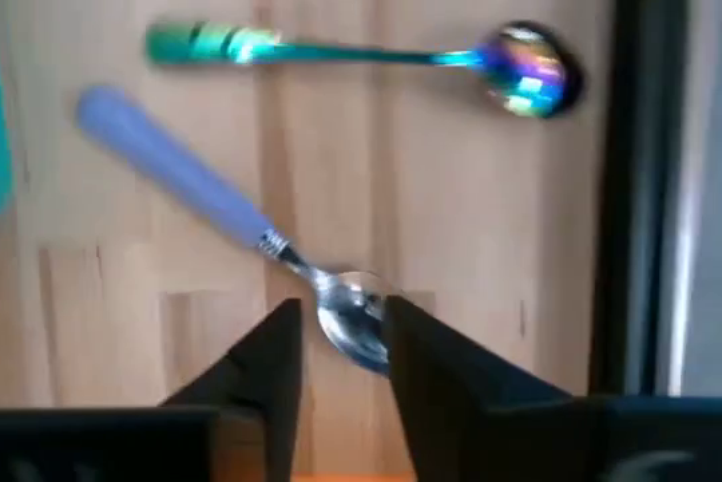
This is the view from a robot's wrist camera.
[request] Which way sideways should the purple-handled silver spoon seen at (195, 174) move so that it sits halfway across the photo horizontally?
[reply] Right
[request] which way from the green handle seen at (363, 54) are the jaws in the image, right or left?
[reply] Left
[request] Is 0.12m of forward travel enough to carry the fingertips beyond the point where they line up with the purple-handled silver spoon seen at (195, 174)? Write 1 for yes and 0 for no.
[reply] 1
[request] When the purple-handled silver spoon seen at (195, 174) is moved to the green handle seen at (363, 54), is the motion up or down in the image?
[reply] Up
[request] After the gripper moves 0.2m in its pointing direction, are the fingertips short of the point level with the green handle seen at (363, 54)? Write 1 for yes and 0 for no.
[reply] 0
